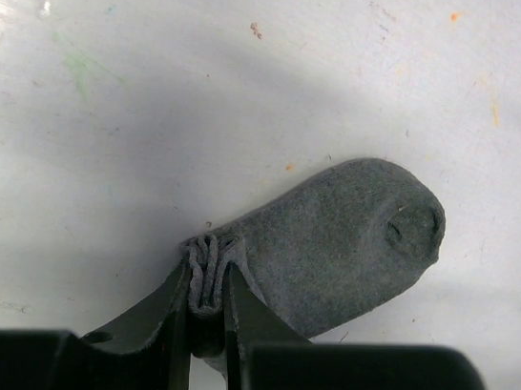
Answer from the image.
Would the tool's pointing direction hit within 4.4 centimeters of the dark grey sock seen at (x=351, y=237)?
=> No.
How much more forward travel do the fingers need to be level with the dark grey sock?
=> That'd be 2.9 centimeters.
